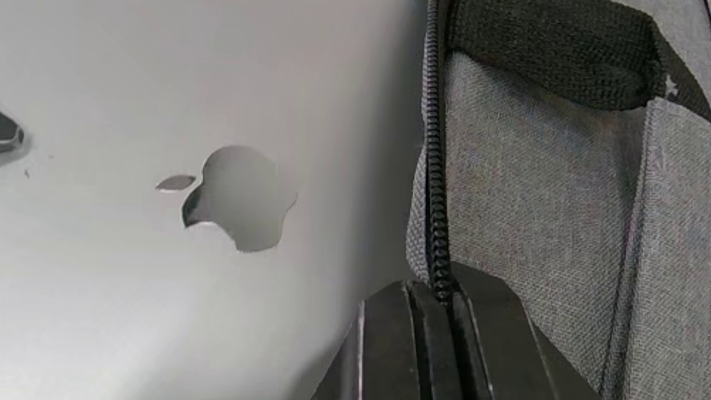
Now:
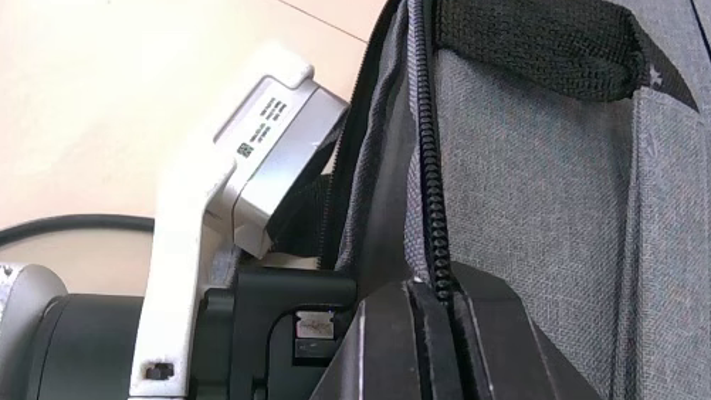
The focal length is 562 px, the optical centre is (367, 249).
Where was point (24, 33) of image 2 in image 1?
out of view
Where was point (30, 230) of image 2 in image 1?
out of view
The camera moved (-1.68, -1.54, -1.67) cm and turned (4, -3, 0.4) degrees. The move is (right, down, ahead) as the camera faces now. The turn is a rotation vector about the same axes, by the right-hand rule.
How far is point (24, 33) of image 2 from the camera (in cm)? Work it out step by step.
In image 1: out of view, so can't triangulate
Estimated depth ~ 26.7 cm
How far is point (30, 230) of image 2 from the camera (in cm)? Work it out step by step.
In image 1: out of view, so can't triangulate
Estimated depth ~ 22.0 cm
